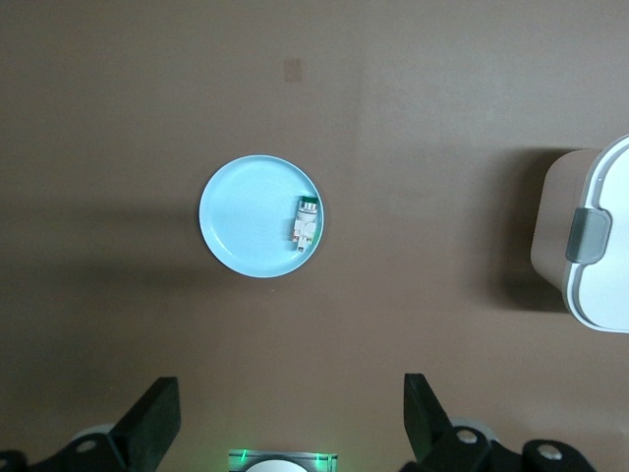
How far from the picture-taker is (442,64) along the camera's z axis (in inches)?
20.86

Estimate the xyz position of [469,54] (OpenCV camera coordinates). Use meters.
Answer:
(0.211, -0.259, 0.527)

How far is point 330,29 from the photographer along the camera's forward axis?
0.519 meters

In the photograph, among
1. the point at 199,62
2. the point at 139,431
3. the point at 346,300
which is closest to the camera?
the point at 139,431

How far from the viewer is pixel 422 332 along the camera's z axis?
24.66 inches

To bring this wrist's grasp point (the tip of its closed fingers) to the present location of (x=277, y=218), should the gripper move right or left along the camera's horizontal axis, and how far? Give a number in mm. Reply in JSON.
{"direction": "left", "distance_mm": 51}

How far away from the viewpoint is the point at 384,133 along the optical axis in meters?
0.552

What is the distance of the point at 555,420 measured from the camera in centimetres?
66.5

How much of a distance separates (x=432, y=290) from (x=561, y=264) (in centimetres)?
18.9

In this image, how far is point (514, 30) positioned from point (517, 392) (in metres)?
0.572

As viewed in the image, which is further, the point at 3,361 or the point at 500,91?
the point at 3,361

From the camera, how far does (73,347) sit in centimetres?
63.3

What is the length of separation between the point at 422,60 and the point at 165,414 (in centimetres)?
54.1

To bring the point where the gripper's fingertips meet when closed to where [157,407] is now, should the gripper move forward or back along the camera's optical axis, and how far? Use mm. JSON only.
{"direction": "back", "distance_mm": 34}

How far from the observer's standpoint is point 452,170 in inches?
22.21

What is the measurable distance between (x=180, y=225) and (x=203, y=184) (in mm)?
75

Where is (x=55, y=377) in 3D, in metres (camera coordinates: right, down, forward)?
(-0.450, 0.235, 0.647)

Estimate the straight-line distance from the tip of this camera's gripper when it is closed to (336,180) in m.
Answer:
0.433

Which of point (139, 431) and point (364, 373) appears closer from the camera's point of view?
point (139, 431)

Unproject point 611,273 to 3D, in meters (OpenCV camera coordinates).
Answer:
(0.344, 0.039, 0.442)

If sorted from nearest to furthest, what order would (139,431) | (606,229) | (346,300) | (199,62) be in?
(139,431) < (606,229) < (199,62) < (346,300)

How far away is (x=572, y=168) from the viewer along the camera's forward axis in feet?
1.605

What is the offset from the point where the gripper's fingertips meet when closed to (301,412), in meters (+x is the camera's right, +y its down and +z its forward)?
(-0.019, 0.239, 0.499)

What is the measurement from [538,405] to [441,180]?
0.437 meters

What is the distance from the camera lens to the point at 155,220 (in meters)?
0.583

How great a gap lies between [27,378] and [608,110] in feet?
3.331

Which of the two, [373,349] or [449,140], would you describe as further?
[373,349]
